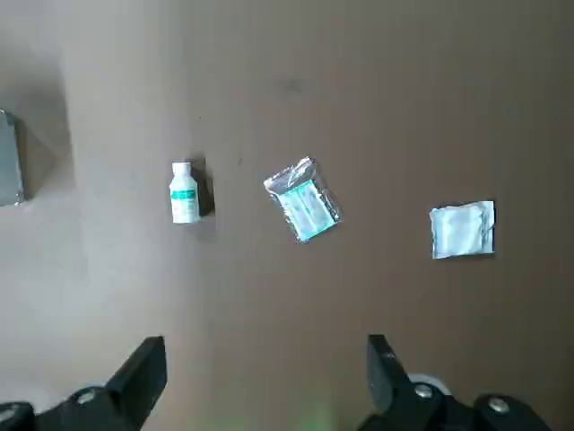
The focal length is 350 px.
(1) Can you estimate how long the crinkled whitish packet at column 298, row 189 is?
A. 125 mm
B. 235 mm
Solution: A
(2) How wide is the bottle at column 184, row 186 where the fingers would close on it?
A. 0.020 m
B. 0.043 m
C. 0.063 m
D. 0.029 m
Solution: B
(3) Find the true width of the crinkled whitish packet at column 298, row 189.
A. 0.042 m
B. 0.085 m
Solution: B
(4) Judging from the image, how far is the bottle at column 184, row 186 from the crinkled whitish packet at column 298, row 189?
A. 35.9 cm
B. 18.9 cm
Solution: B
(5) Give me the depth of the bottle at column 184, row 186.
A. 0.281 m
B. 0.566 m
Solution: B
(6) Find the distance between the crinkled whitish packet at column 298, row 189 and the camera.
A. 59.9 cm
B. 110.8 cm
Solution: A
